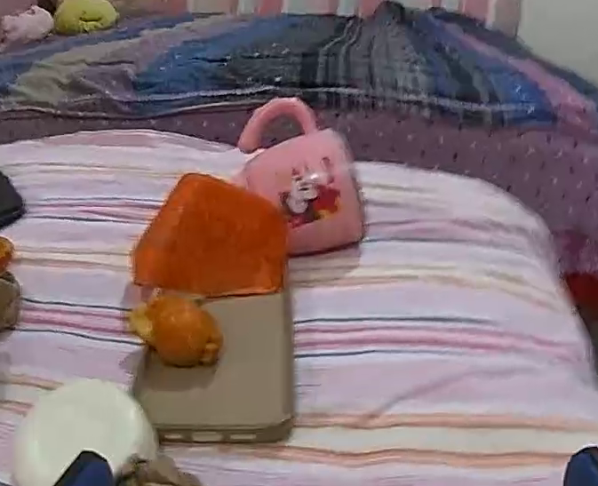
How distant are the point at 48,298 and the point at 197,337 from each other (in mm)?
124

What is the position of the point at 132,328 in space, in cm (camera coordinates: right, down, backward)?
(-8.3, 4.1, -26.1)

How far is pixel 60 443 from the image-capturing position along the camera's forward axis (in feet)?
0.603

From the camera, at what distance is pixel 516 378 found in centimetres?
24.0

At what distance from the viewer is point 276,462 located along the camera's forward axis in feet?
0.674

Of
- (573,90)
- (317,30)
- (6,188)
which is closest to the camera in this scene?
(6,188)

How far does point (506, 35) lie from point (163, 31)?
1379mm

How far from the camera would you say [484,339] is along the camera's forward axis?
10.41 inches

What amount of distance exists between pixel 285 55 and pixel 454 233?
0.749 meters

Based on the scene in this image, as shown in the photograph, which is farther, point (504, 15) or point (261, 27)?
point (504, 15)

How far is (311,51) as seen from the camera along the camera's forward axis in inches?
41.64

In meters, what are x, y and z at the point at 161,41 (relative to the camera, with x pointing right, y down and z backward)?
(-0.337, -0.493, -1.243)

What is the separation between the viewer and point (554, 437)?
209 mm

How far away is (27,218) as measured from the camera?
403mm

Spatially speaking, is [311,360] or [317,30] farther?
[317,30]

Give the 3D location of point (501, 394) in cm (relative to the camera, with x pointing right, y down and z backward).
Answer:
(9.2, 6.8, -23.0)

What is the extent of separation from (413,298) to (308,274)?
0.067 metres

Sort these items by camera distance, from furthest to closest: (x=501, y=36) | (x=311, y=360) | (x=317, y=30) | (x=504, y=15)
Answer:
(x=504, y=15) > (x=501, y=36) > (x=317, y=30) > (x=311, y=360)

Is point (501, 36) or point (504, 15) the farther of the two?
point (504, 15)

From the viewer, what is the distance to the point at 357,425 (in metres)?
0.222

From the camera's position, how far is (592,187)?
2.719 ft

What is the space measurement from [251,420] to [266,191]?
15.3 cm

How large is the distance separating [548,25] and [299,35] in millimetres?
1192
